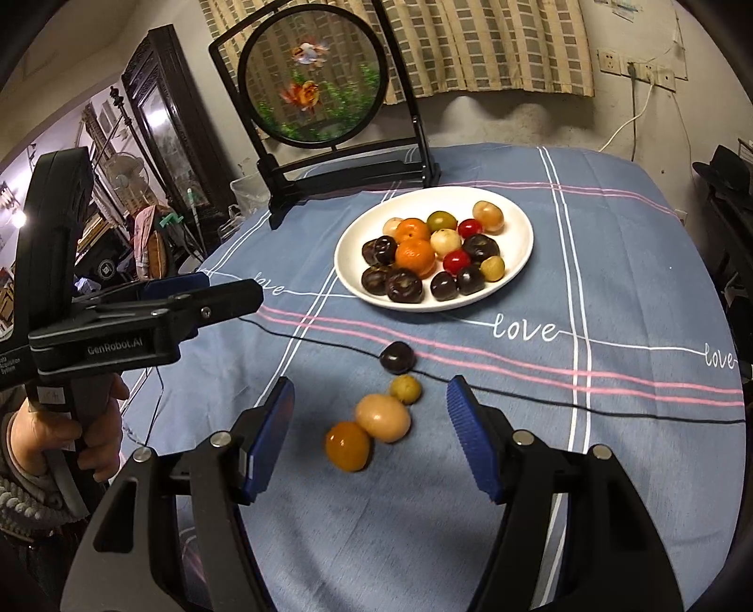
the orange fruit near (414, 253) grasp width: 4.5 centimeters.
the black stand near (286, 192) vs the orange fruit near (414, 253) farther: The black stand.
